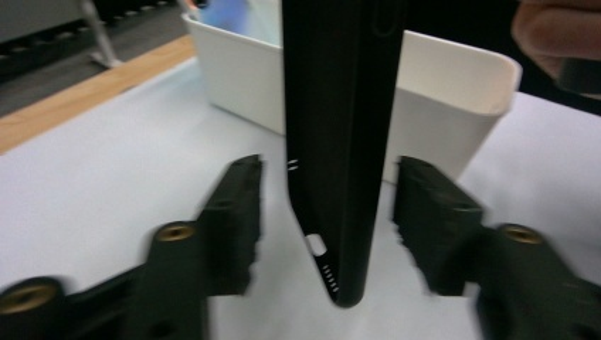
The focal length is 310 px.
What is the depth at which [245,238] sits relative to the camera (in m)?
0.081

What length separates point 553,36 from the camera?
0.347 feet

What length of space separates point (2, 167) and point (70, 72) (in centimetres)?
163.1

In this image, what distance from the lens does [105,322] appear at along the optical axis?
58mm

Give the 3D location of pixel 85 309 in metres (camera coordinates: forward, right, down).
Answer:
(0.058, -0.041, 0.026)

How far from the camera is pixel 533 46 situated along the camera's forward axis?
11.2 centimetres

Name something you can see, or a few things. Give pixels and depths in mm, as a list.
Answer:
- white bin (454, 106): 190 mm

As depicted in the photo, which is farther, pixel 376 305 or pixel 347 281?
pixel 376 305

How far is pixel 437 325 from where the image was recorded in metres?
0.193

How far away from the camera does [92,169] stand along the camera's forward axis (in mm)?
272

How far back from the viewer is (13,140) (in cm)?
32.2

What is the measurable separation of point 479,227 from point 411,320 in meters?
0.152

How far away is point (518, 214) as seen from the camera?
25.5cm

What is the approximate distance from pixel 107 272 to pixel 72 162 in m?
0.127

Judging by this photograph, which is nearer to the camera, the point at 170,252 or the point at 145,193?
the point at 170,252

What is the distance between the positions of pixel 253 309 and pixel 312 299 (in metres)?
0.039

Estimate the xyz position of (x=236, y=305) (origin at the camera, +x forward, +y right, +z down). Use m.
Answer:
(0.196, -0.041, 0.086)
